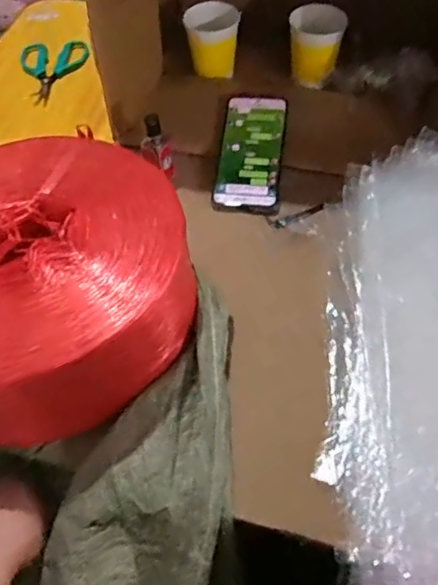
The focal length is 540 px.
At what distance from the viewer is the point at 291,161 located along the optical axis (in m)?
0.80

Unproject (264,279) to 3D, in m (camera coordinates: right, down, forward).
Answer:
(0.049, -0.014, 0.593)

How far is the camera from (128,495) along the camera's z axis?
0.44 meters

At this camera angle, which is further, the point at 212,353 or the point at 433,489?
the point at 212,353

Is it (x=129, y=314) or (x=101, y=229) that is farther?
(x=101, y=229)

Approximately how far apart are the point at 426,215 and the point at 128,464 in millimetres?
370

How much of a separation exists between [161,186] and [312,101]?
0.37m

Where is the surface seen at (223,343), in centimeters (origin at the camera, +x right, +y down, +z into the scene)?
(0.4, 4.7, 49.8)

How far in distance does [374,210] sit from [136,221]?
238mm

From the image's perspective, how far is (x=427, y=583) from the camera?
0.37 m

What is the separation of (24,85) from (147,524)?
0.66 m

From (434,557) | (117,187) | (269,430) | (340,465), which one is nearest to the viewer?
(434,557)

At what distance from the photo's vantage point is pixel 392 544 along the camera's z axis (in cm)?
38.3

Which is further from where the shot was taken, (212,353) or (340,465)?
(212,353)

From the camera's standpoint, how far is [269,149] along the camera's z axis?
654 millimetres

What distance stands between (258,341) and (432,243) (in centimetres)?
20.8

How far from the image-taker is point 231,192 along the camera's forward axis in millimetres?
625

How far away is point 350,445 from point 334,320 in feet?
0.40

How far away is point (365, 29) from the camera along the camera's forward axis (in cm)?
66.3

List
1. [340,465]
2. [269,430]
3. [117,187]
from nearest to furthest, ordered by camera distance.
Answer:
[340,465] < [117,187] < [269,430]

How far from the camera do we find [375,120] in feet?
2.27

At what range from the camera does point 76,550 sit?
43.7 cm

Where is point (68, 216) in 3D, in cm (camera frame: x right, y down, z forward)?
(-12.9, -6.4, 45.5)
